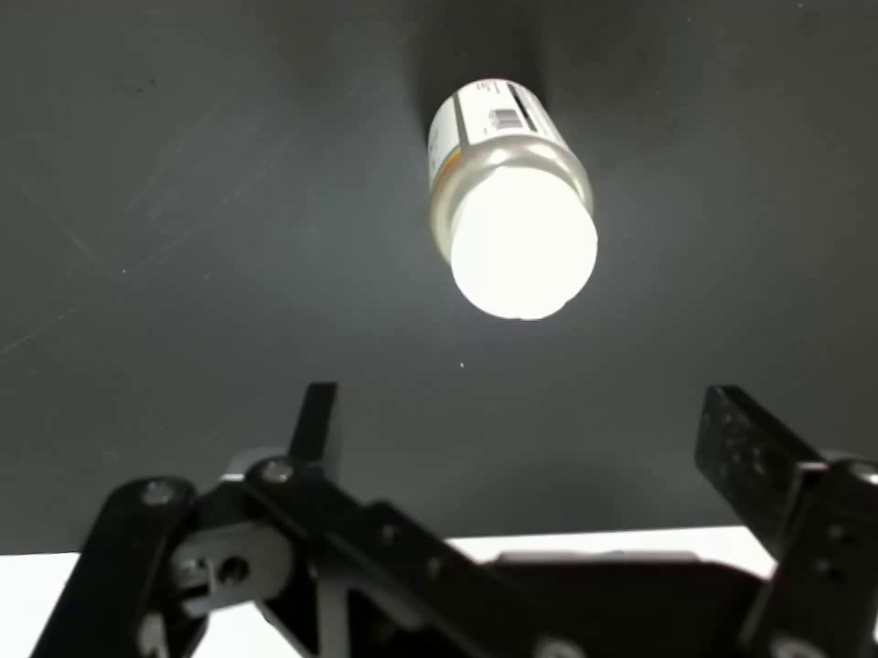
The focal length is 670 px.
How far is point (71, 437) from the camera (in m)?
0.372
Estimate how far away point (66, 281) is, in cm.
31.8
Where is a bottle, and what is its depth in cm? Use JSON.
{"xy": [510, 204], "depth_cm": 18.2}
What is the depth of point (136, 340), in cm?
33.5
